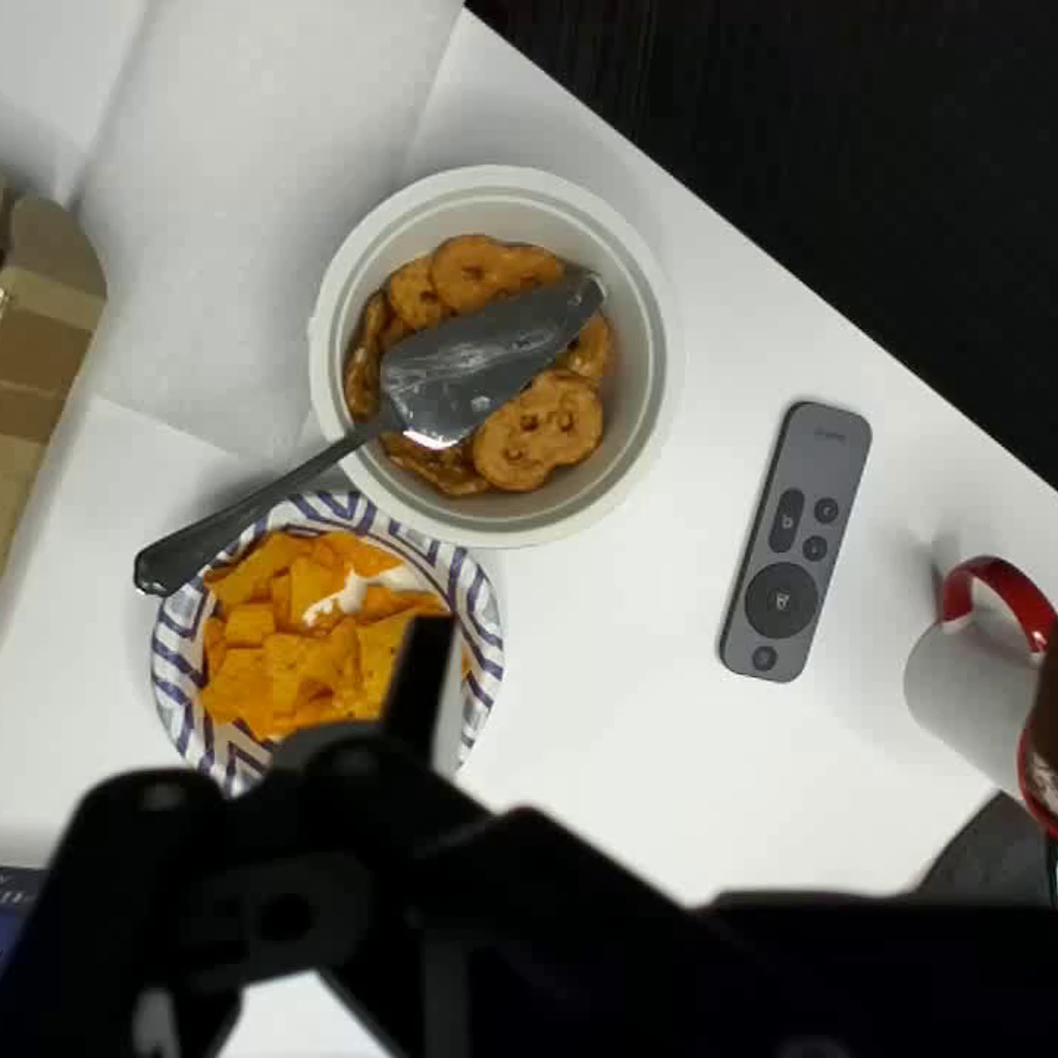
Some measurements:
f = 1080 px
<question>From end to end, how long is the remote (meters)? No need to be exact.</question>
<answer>0.15</answer>
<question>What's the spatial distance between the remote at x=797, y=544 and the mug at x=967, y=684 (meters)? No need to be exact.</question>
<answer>0.11</answer>
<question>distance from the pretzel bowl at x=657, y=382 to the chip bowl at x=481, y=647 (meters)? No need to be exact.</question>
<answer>0.15</answer>
